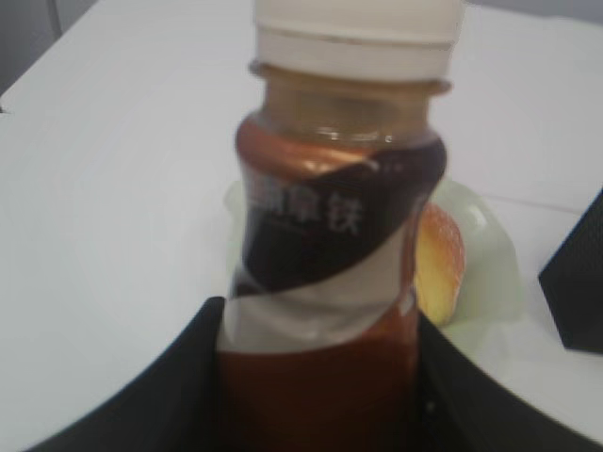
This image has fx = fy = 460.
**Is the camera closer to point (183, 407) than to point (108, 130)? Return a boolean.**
true

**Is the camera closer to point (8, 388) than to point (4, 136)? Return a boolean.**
true

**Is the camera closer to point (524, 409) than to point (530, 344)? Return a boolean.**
true

